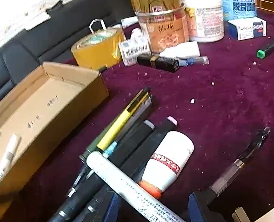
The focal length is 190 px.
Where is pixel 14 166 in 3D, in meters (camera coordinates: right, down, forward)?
(-0.132, 0.052, 0.162)

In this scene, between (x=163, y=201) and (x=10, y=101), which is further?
(x=10, y=101)

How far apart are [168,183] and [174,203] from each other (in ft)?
0.063

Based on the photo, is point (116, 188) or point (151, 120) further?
point (151, 120)

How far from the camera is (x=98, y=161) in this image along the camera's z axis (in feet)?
0.459

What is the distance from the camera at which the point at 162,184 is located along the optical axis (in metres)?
0.135

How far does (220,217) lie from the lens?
0.251ft

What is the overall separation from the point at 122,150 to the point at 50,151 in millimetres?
100

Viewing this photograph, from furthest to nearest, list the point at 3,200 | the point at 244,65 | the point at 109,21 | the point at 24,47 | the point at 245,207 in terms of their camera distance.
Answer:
the point at 109,21
the point at 24,47
the point at 244,65
the point at 3,200
the point at 245,207

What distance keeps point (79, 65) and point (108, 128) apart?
0.212m

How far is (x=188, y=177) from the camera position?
14.9cm

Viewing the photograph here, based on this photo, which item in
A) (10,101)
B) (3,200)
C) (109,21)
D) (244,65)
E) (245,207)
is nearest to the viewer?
(245,207)

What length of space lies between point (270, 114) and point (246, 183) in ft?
0.308

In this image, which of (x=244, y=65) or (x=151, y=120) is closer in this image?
(x=151, y=120)

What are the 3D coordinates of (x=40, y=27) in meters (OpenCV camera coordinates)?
(-0.618, -0.569, 1.011)

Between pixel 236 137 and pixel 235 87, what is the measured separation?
0.274 ft

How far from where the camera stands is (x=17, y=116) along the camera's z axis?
305mm

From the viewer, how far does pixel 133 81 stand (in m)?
0.282

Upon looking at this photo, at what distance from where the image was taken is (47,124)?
7.37 inches

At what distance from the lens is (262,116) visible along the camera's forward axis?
0.173 meters

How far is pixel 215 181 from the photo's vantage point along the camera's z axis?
14.0 cm

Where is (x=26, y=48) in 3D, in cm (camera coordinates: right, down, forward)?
(-68.4, -42.0, 98.2)
